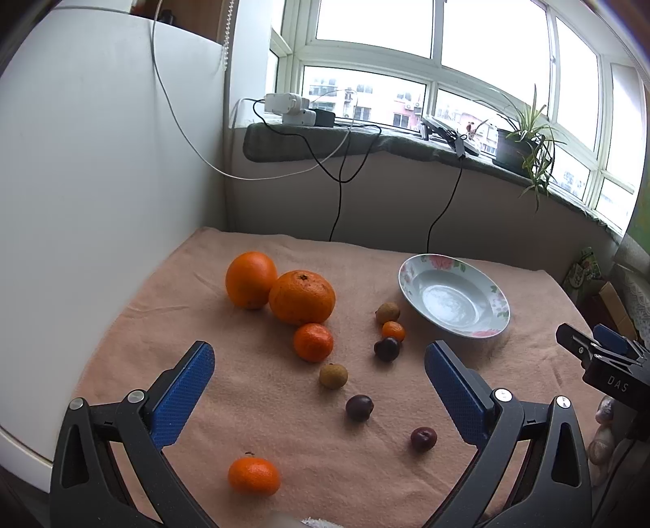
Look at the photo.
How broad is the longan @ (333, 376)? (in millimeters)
approx. 27 mm
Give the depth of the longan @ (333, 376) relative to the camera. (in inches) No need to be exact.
approx. 8 in
